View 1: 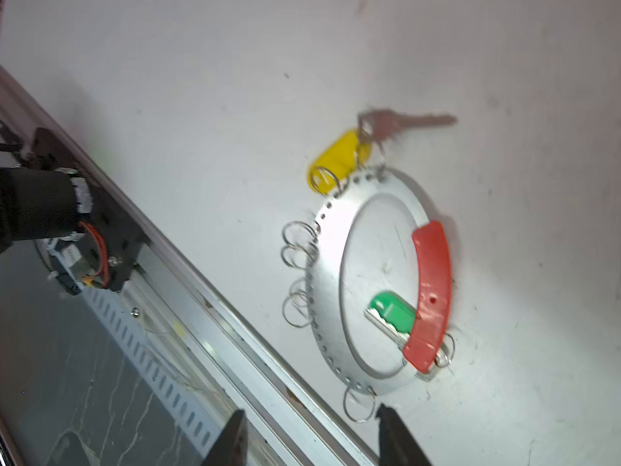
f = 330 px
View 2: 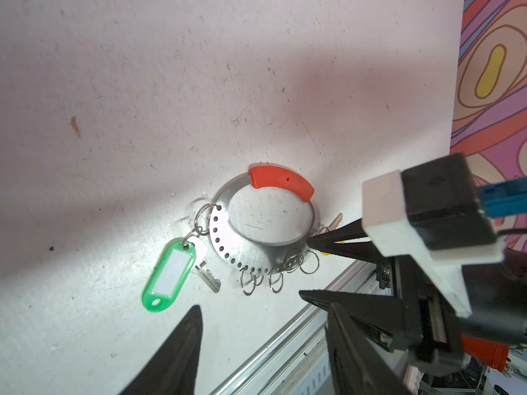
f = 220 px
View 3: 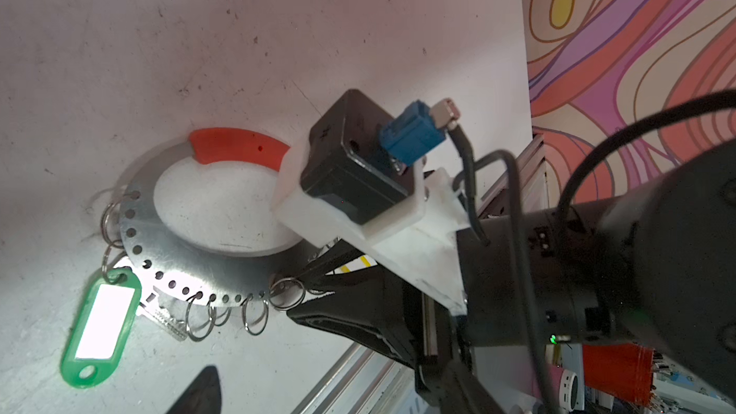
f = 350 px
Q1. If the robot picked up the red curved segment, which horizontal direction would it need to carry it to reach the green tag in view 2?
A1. left

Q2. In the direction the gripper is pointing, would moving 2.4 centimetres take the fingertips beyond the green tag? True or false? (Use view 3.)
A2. false

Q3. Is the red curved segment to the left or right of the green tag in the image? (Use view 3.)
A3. right

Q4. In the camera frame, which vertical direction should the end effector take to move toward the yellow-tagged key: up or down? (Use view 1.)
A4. up

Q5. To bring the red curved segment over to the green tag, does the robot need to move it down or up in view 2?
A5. down

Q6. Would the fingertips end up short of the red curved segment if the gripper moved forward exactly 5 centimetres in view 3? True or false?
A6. true

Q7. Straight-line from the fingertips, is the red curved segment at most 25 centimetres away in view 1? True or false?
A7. true

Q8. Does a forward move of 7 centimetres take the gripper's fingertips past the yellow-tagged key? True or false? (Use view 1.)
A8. false

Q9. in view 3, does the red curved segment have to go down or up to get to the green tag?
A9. down

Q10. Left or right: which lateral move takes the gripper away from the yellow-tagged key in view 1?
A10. left

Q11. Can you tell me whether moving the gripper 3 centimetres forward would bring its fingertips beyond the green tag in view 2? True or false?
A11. false

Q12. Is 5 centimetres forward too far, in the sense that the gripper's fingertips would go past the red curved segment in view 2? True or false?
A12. false

